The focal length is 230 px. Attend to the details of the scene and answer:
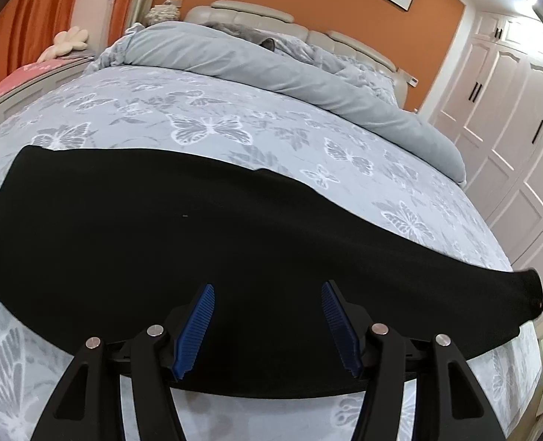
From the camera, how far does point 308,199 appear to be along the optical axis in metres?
0.265

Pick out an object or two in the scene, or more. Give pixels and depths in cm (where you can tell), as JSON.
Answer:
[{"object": "headboard", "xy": [253, 16]}, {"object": "bed", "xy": [230, 125], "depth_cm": 39.3}, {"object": "rolled grey duvet", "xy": [268, 66], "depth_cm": 69.3}, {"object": "black pants", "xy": [156, 225], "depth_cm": 17.6}]

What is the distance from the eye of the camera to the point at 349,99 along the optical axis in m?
0.728

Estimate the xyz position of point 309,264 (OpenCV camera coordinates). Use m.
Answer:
(0.034, 0.039, 0.199)

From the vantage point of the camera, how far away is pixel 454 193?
692 millimetres

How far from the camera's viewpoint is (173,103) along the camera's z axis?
0.404 m

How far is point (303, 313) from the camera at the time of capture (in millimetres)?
166

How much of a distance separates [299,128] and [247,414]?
51.4 centimetres

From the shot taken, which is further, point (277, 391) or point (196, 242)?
point (196, 242)

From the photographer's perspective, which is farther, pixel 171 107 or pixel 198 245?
pixel 171 107

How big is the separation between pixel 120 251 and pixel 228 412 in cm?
14.1

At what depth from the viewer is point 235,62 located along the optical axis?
67.6 cm

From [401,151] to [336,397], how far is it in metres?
0.868

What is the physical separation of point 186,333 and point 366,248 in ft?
0.722

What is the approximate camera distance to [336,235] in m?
0.240

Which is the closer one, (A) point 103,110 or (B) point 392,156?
(A) point 103,110

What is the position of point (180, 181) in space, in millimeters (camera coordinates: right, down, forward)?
(-93, -41, 219)

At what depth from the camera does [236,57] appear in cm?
67.5
